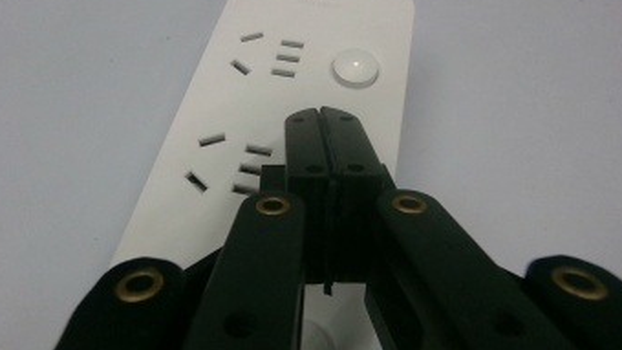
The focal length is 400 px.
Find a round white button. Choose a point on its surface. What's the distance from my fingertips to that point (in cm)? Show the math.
Where the fingertips would meet: at (308, 146), depth ≈ 10.8 cm
Round white button: at (355, 68), depth ≈ 13.0 cm
Ahead = object depth − fingertip depth = 13.0 − 10.8 = 2.2 cm
Right of the fingertips ≈ 1.7 cm
Down from the fingertips ≈ -2.6 cm
Total distance = √(ahead² + right² + down²) = √(2.2² + 1.7² + (-2.6)²) = 3.8 cm
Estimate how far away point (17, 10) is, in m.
0.200
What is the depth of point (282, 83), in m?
0.131
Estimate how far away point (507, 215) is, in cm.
13.9
